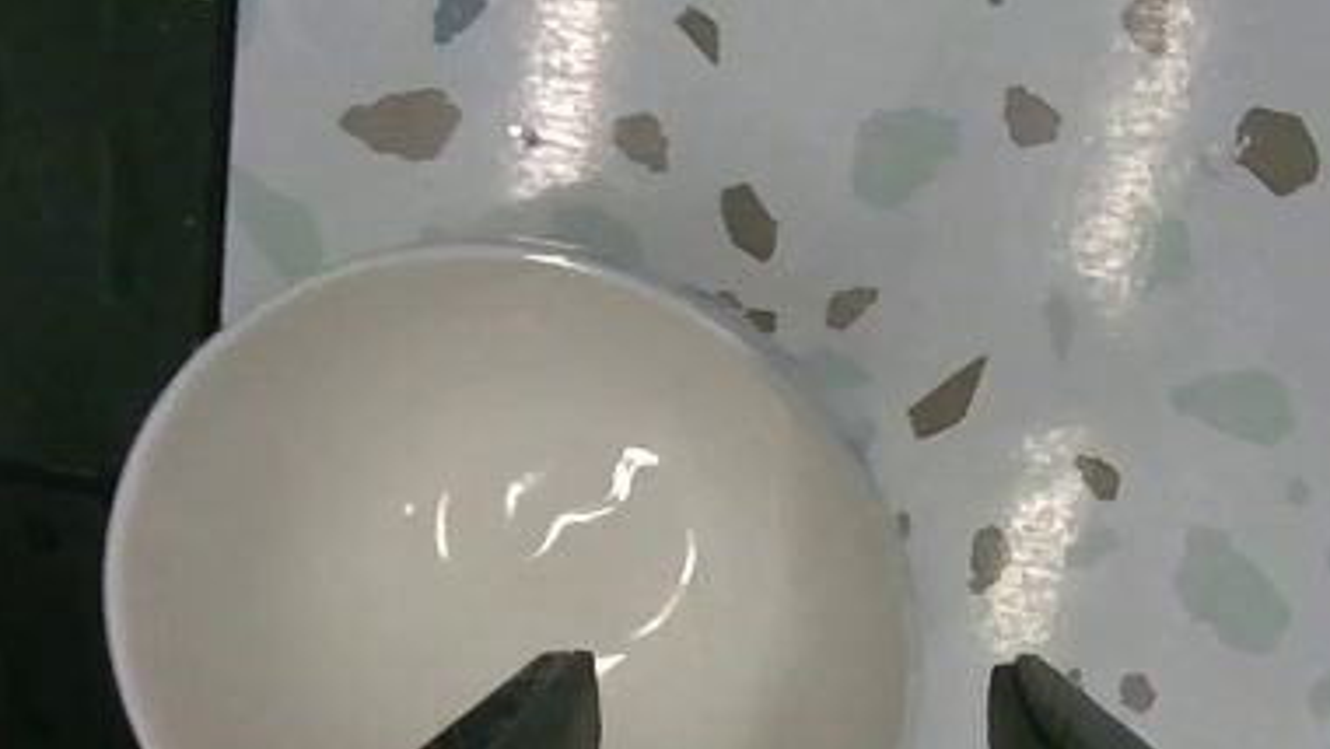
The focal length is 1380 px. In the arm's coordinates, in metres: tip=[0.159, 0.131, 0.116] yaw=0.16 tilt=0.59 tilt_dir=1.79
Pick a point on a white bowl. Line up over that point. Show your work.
White bowl: pixel (463, 463)
Where the gripper would land: (812, 462)
Gap right in the picture ≈ -0.065 m
Gap up in the picture ≈ -0.004 m
Picture right, in the arm's axes = (cos(yaw), sin(yaw)) = (cos(0.16), sin(0.16)) = (0.987, 0.159)
Picture up, in the arm's axes = (-sin(yaw), cos(yaw)) = (-0.159, 0.987)
Move = gap right · picture right + gap up · picture up = -0.065 · (0.987, 0.159) + (-0.004) · (-0.159, 0.987) = (-0.064, -0.014) m
Goal = tip + move = (0.159, 0.131) + (-0.064, -0.014) = (0.095, 0.117) m
Length of the move = √((-0.064)² + (-0.014)²) = 0.066 m
Already lined up (within 0.02 m)? 0.066 ≥ 0.02, so no
